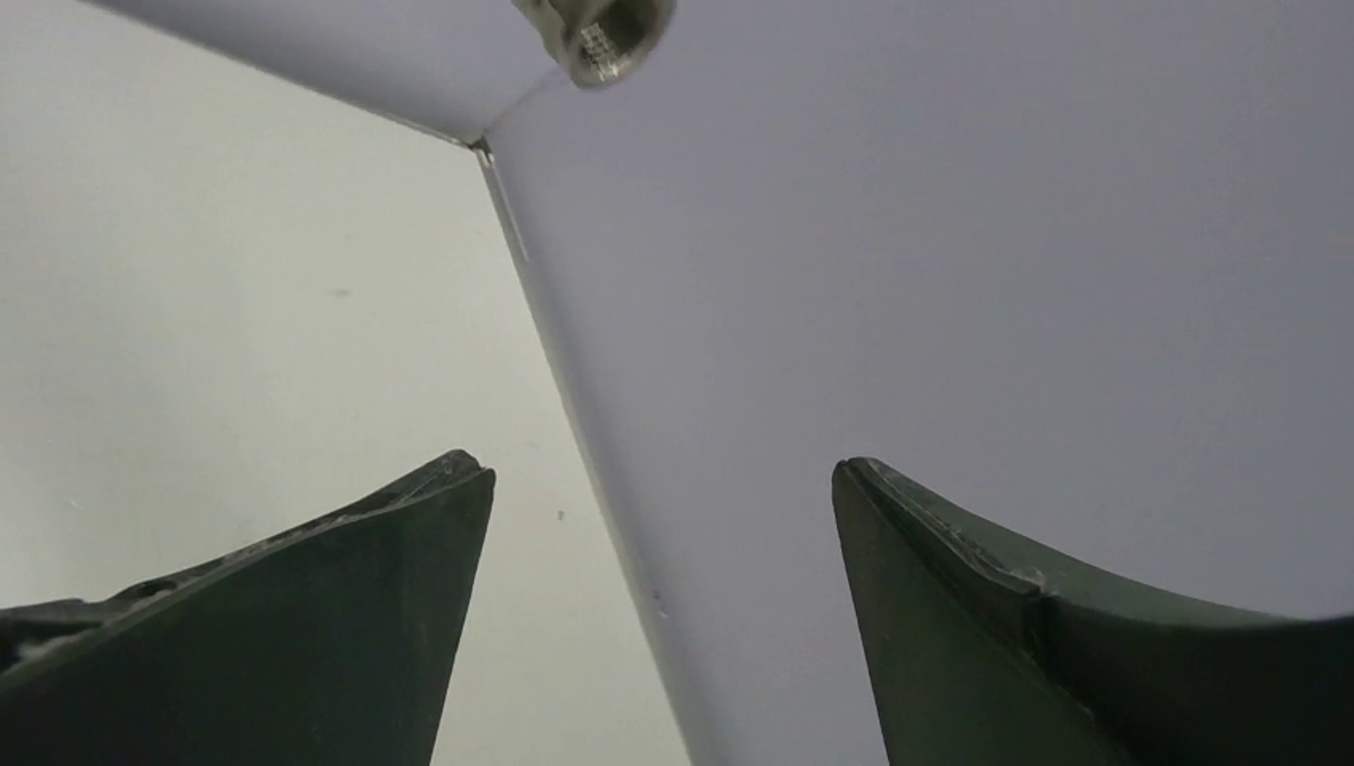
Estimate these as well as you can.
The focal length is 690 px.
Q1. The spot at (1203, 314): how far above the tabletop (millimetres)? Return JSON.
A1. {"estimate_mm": 613}

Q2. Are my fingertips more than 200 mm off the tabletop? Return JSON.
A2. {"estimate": true}

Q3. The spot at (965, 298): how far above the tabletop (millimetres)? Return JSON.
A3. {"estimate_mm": 465}

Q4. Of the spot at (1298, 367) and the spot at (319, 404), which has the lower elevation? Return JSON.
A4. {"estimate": "spot at (319, 404)"}

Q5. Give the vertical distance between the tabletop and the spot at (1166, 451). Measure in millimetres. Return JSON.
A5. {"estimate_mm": 545}

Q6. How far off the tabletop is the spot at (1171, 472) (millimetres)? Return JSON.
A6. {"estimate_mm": 541}

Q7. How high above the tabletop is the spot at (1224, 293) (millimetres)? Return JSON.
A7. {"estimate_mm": 632}

